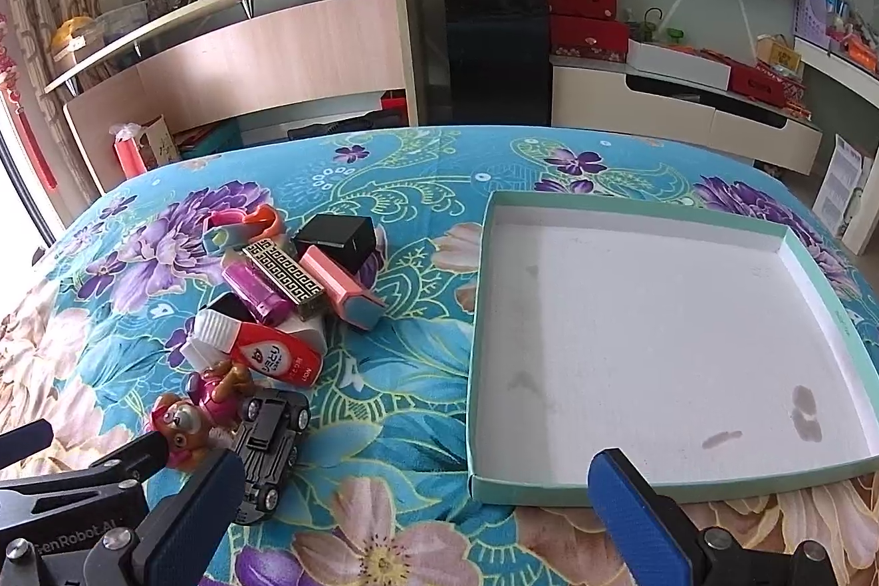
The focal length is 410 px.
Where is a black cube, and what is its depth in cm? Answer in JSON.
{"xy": [343, 236], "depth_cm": 28.8}
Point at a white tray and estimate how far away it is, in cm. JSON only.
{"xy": [683, 338], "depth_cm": 21.9}
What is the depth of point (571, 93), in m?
1.097
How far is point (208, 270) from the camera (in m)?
0.323
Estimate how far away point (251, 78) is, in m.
1.262
